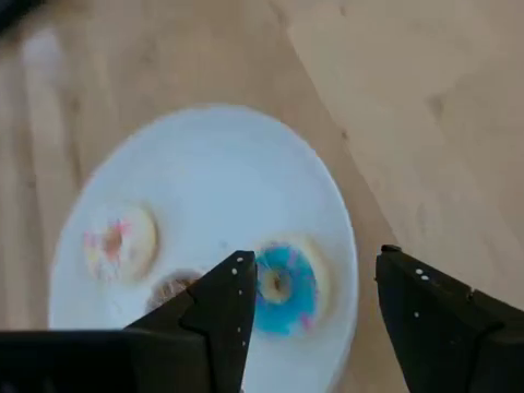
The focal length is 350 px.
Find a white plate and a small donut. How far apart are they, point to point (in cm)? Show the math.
White plate: pixel (230, 179), depth ≈ 21.2 cm
Small donut: pixel (121, 234), depth ≈ 23.3 cm
Offset in the image plane ≈ 8.3 cm
Depth offset = 23.3 - 21.2 = 2.1 cm
Total distance = √(offset in the image plane² + depth offset²) = √(8.3² + 2.1²) = 8.6 cm
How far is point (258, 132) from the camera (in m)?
0.20
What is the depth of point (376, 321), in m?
0.17
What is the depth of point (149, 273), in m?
0.22
